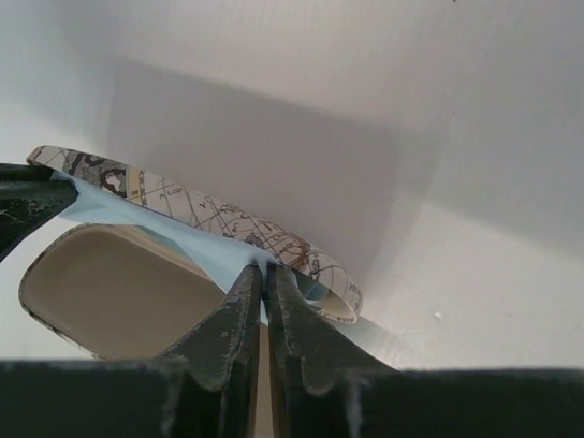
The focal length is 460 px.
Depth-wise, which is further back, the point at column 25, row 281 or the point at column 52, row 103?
point at column 52, row 103
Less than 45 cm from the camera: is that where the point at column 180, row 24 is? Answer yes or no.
Yes.
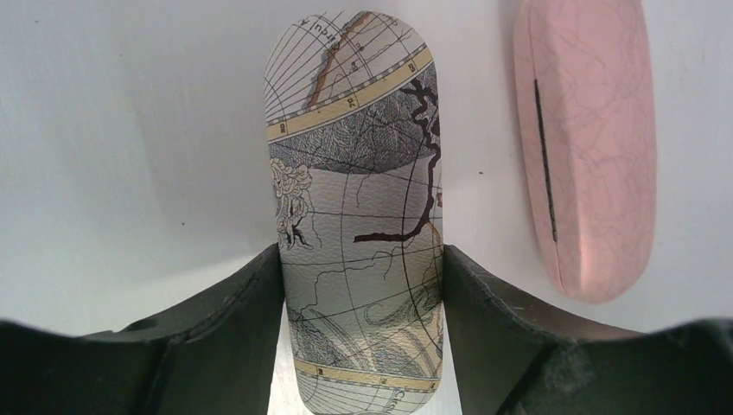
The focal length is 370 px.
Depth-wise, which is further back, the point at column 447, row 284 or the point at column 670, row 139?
point at column 670, row 139
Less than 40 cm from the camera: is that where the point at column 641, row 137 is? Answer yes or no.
Yes.
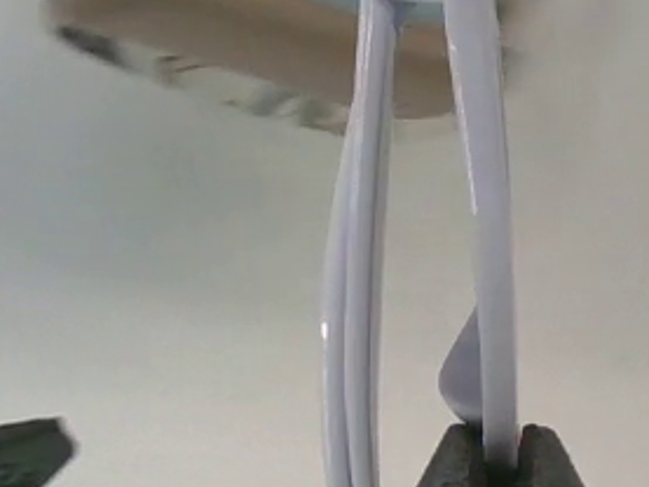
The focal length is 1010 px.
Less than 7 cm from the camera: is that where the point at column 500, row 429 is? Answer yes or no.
No.
